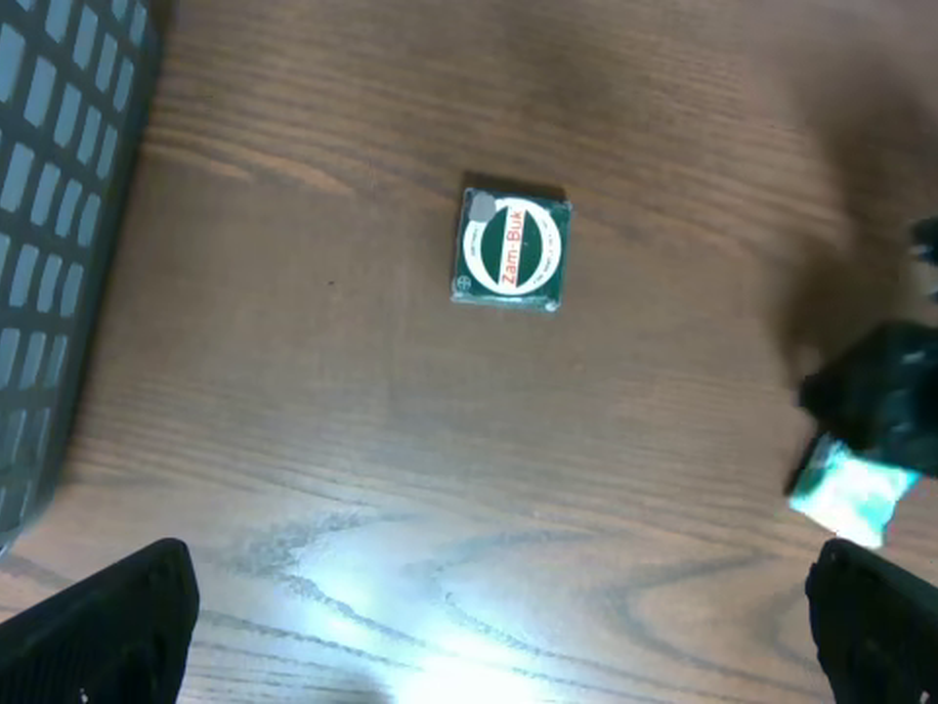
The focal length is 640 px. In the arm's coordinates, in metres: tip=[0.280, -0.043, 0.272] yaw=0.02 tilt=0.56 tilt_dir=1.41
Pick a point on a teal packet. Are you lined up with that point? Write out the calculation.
Teal packet: pixel (851, 489)
Spot straight below the gripper: (441, 455)
Gap right in the image ≈ 0.234 m
Gap up in the image ≈ -0.018 m
Image right, in the arm's axes = (cos(yaw), sin(yaw)) = (cos(0.02), sin(0.02)) = (1.000, 0.020)
Image up, in the arm's axes = (-sin(yaw), cos(yaw)) = (-0.020, 1.000)
Move = gap right × image right + gap up × image up = 0.234 × (1.000, 0.020) + (-0.018) × (-0.020, 1.000) = (0.234, -0.013) m
Goal = tip + move = (0.280, -0.043) + (0.234, -0.013) = (0.514, -0.056) m
Length of the move = √(0.234² + (-0.013)²) = 0.234 m
Lined up (within 0.02 m)? 0.234 ≥ 0.02, so no
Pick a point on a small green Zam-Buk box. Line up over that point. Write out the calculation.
Small green Zam-Buk box: pixel (516, 225)
Spot straight below the gripper: (441, 455)
Gap right in the image ≈ 0.041 m
Gap up in the image ≈ 0.132 m
Image right, in the arm's axes = (cos(yaw), sin(yaw)) = (cos(0.02), sin(0.02)) = (1.000, 0.020)
Image up, in the arm's axes = (-sin(yaw), cos(yaw)) = (-0.020, 1.000)
Move = gap right × image right + gap up × image up = 0.041 × (1.000, 0.020) + 0.132 × (-0.020, 1.000) = (0.038, 0.133) m
Goal = tip + move = (0.280, -0.043) + (0.038, 0.133) = (0.318, 0.090) m
Length of the move = √(0.038² + 0.133²) = 0.138 m
Lined up before moving (within 0.02 m)? 0.138 ≥ 0.02, so no
